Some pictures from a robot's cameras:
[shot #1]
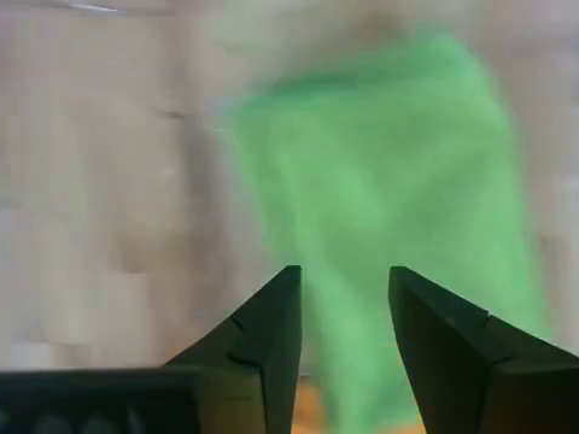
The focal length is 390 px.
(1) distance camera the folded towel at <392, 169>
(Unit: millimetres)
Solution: 159
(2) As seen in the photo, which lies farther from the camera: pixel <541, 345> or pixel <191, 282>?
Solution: pixel <191, 282>
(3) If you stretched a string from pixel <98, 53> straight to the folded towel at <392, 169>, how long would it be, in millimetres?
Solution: 170
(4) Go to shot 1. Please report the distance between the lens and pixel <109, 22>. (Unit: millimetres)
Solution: 212
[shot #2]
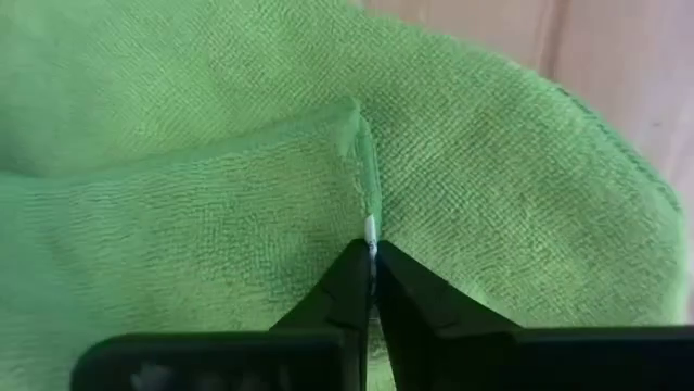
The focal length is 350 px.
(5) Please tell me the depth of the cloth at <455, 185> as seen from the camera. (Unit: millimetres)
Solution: 109
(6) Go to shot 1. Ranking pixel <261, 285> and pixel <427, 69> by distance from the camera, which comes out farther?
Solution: pixel <261, 285>
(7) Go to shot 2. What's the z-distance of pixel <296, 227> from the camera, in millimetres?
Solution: 113
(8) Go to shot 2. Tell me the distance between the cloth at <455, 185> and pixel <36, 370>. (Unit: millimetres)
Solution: 149
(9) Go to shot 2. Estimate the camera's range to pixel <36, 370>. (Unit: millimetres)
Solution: 116
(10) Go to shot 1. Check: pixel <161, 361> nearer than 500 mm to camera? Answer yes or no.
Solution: Yes
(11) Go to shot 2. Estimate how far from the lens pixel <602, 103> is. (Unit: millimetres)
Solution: 131
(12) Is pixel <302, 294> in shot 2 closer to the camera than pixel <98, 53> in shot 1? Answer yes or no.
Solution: Yes
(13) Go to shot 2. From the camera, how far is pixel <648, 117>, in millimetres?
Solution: 130
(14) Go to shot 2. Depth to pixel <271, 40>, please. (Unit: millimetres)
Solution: 121
